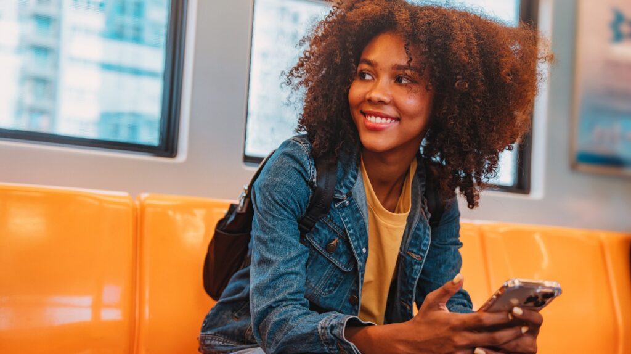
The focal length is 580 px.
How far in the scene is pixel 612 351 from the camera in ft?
8.06

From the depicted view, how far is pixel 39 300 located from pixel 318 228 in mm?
919

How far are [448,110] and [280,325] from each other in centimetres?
72

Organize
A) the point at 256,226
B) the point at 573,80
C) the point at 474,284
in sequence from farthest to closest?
the point at 573,80, the point at 474,284, the point at 256,226

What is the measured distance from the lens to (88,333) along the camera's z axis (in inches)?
69.4

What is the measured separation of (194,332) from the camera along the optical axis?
1.91 metres

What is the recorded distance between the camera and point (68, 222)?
1.86 meters

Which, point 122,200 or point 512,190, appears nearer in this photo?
point 122,200

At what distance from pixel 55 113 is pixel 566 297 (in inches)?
92.2

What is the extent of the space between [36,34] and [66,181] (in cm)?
69

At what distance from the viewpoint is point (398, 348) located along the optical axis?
3.86 ft

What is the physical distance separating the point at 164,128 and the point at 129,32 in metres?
0.48

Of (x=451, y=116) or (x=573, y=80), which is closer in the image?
(x=451, y=116)

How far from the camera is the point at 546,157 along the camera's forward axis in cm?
342

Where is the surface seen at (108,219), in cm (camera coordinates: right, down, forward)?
(-68, 14, 192)

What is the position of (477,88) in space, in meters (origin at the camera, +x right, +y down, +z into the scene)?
(0.43, -0.23, 1.52)

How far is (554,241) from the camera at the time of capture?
8.37ft

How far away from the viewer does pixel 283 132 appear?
303 cm

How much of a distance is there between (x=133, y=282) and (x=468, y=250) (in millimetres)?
1314

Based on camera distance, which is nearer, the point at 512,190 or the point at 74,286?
the point at 74,286

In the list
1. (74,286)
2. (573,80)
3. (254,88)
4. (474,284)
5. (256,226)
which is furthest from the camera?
(573,80)

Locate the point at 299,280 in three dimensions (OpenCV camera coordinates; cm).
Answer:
(-4, 23, 129)

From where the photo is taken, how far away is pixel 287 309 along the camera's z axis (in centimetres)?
124
